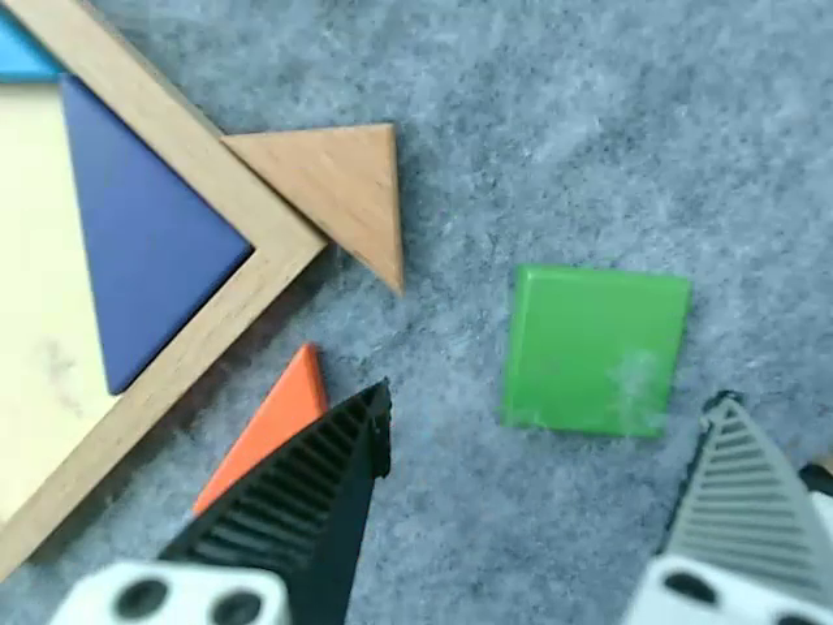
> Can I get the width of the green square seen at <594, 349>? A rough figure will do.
About 4 centimeters
